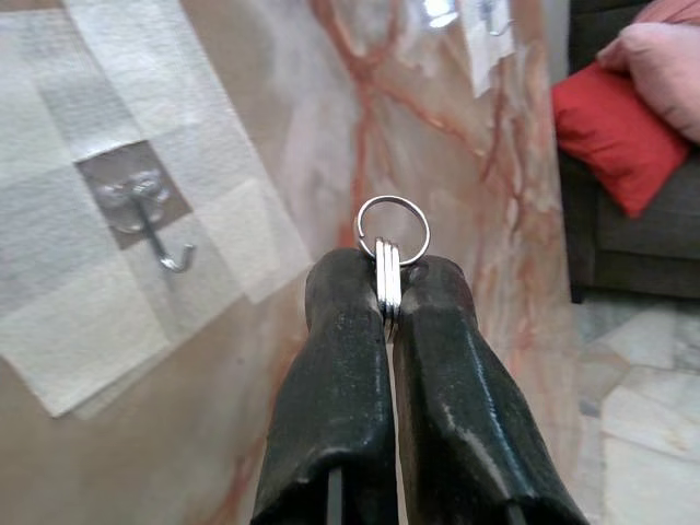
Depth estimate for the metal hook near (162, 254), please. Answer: It's about 5.1 in away.
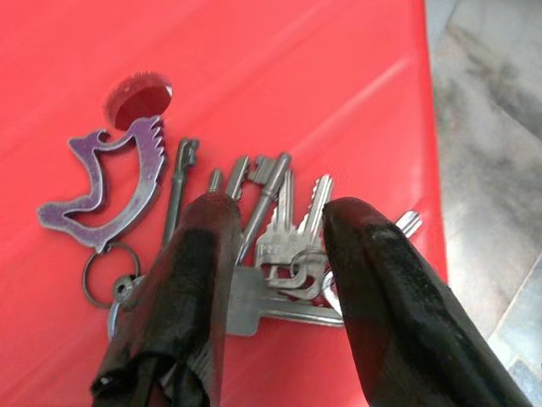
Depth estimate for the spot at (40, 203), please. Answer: It's about 5.3 in away.
